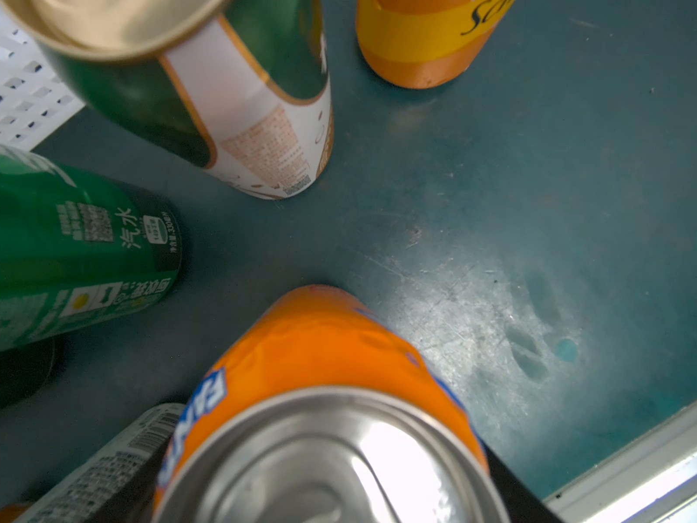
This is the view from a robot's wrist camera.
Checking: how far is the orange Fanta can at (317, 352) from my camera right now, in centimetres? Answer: The camera is 5.7 cm from the orange Fanta can at (317, 352).
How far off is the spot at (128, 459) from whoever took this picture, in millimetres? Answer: About 116 mm.
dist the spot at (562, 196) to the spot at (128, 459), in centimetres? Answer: Best guess: 23.3 cm.
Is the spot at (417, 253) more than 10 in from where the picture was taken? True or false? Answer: False
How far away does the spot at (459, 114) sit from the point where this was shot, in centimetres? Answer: About 15.8 cm from the camera.
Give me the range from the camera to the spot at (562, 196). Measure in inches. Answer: Roughly 6.3 in.
